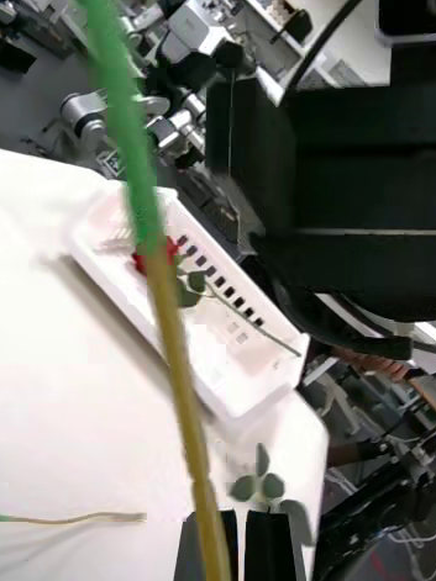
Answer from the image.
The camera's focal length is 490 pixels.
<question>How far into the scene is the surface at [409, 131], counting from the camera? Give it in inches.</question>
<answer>About 5.6 in</answer>
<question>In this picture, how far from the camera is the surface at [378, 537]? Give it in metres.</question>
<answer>About 0.924 m</answer>
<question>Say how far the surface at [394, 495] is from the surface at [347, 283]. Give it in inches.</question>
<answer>About 36.5 in</answer>
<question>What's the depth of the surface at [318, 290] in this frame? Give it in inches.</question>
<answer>About 6.1 in</answer>
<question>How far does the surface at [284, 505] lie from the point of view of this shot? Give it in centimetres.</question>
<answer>About 61.6 cm</answer>
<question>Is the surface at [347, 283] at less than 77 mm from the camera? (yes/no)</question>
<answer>No</answer>
